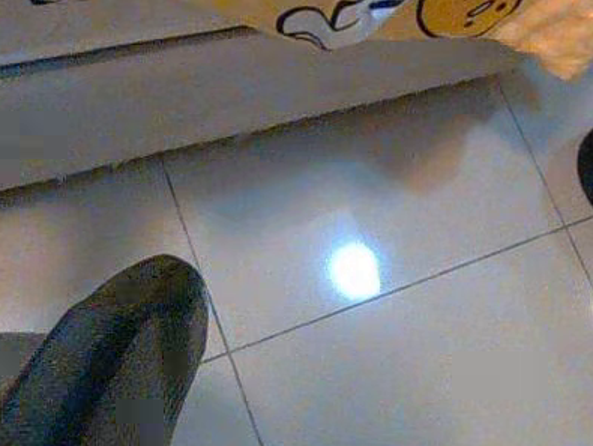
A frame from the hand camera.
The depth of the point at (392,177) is 0.878 metres.
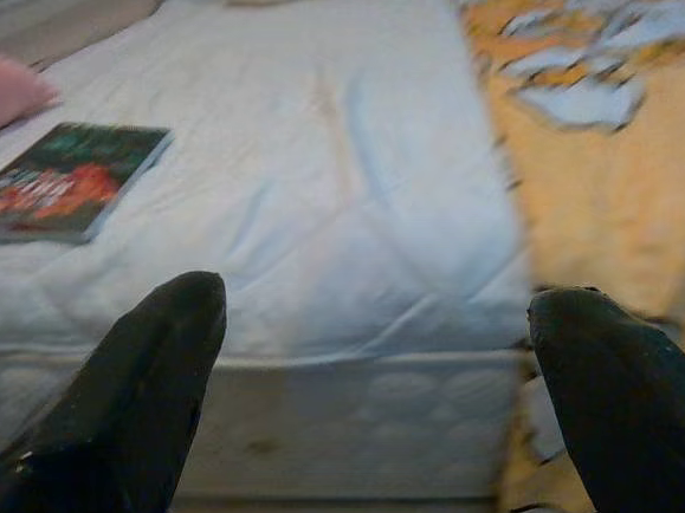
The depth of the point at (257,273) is 0.414 metres.
